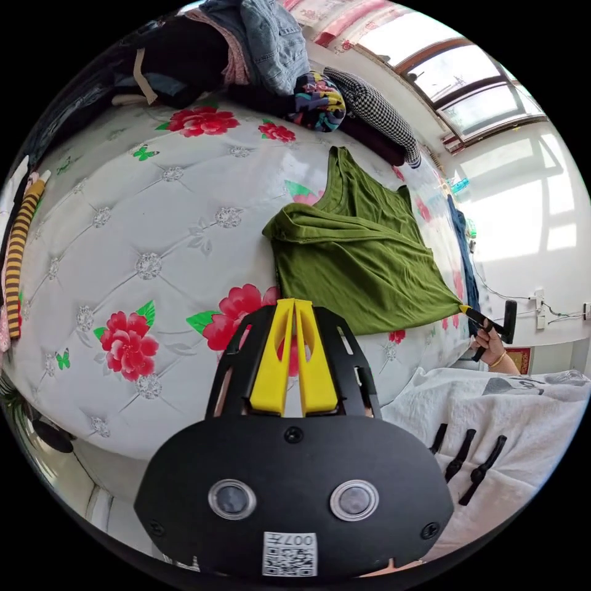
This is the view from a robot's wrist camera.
**Question:** Depth to the surface at (248, 202), please.
**Answer:** The surface at (248, 202) sits about 27.9 centimetres away.

**Question:** the camera and the surface at (164, 351) more than 40 centimetres apart?
**Answer:** No.

**Question:** Could you estimate how far the surface at (229, 249) is from the camera?
**Answer:** Roughly 25.6 centimetres from the viewpoint.

**Question:** depth check: the surface at (410, 288) vs the surface at (160, 192), which is farther
**Answer:** The surface at (410, 288), I'd say.

**Question:** please estimate depth for the surface at (384, 162)
**Answer:** Roughly 56.3 centimetres from the viewpoint.

**Question:** Report the depth value at the surface at (404, 258).
**Answer:** 45.6 centimetres, roughly.

